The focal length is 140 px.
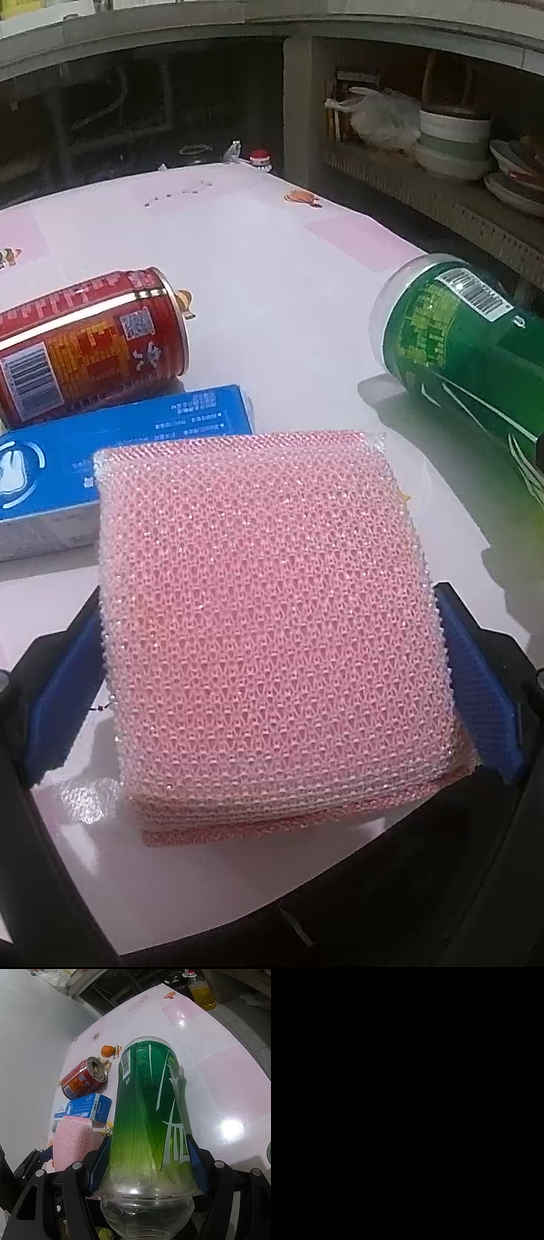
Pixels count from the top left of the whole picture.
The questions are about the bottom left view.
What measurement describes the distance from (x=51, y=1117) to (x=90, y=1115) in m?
0.369

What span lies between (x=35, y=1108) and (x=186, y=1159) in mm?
557

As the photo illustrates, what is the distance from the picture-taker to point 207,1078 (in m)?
0.146

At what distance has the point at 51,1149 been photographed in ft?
0.625

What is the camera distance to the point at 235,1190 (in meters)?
0.054

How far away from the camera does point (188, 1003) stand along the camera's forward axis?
21.7 cm

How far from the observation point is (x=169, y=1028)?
8.71 inches

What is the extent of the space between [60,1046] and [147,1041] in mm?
721

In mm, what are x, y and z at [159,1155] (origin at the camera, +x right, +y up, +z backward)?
(14, -31, -78)

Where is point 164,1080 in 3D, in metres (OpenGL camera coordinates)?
(0.023, 0.019, -0.109)

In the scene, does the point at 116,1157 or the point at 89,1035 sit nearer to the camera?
the point at 116,1157

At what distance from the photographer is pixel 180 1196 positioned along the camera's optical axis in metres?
0.067

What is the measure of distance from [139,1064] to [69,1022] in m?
0.953

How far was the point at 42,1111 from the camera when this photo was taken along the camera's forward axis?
0.457 m

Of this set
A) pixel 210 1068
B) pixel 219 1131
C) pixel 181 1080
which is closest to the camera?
pixel 219 1131

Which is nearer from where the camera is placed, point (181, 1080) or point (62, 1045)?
point (181, 1080)

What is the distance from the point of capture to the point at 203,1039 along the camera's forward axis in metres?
0.166
